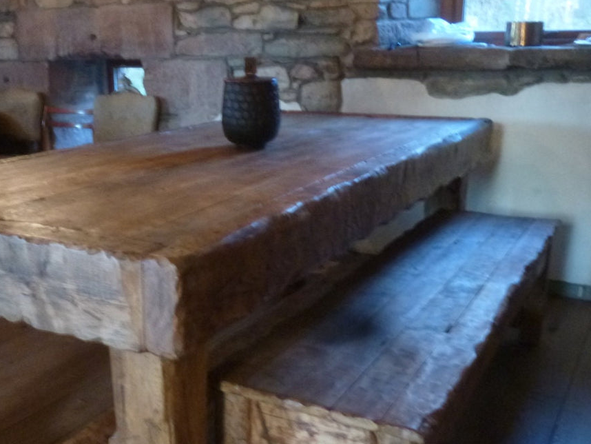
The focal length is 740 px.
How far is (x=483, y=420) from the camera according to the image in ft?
7.06

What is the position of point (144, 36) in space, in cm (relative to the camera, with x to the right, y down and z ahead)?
(-80, -99, 393)

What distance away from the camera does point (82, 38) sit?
4.13 m

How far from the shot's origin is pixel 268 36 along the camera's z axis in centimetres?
358

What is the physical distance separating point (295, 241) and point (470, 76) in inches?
80.0

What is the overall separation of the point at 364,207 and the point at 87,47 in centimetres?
290

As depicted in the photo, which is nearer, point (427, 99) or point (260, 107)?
point (260, 107)

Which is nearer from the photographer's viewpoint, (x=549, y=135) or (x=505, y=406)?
(x=505, y=406)

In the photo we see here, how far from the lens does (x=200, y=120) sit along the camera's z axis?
12.7 feet

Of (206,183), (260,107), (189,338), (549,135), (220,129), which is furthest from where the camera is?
(549,135)

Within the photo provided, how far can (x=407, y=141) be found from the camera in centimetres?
232

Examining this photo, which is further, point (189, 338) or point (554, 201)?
point (554, 201)

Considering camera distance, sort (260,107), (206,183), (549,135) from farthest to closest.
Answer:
(549,135) → (260,107) → (206,183)

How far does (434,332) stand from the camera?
63.9 inches

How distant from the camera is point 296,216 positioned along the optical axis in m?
1.40

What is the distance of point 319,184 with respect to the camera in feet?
5.30

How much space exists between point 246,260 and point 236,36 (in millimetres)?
2633

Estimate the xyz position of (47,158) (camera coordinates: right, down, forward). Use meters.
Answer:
(-0.67, -0.17, 1.96)

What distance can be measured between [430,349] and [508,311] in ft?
1.35

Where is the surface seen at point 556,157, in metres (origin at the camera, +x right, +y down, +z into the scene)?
(1.06, -0.26, 3.13)

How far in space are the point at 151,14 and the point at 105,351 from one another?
2060 millimetres

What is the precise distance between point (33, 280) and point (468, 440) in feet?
4.44

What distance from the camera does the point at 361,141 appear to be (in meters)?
2.31
